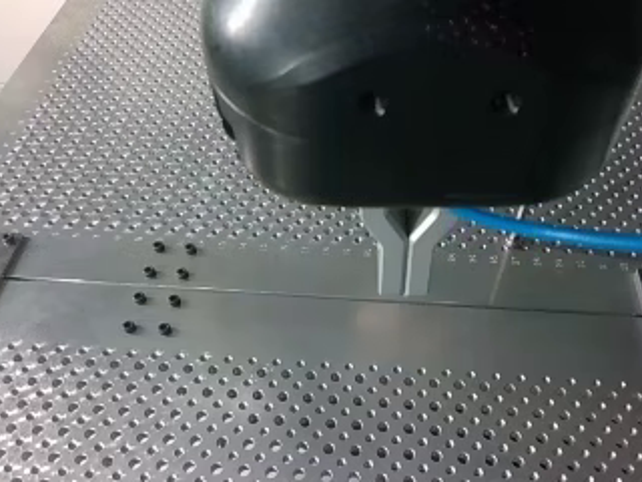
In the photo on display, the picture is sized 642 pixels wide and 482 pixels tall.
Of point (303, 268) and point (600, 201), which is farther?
point (600, 201)

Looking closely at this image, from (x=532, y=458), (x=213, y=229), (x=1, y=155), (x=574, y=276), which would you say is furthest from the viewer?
(x=1, y=155)

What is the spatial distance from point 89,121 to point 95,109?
0.074 ft

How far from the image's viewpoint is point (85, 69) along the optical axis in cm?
78.9

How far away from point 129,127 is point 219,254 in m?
0.23

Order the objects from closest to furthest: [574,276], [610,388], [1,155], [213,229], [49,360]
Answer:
[610,388], [49,360], [574,276], [213,229], [1,155]

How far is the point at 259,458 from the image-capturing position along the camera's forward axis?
1.484ft

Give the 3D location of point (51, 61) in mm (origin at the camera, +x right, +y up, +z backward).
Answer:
(-340, 226, -801)

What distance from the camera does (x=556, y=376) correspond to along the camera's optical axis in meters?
0.48

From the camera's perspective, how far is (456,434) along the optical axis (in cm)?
45.4

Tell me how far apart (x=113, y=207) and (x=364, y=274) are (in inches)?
10.37

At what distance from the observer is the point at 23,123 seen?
0.72 m

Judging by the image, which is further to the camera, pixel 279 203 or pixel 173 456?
pixel 279 203

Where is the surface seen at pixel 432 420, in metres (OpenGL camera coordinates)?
(0.086, -0.138, -0.461)

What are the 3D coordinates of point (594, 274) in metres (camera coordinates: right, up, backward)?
(0.252, -0.030, -0.550)

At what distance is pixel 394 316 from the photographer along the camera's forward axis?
52.7cm

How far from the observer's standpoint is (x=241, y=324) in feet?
1.73

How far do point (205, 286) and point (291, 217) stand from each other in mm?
112

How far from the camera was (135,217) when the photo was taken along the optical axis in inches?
24.25

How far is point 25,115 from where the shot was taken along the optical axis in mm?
729

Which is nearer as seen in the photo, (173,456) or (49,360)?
(173,456)

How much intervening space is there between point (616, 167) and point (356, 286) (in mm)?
324

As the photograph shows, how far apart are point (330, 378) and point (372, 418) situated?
1.88 inches
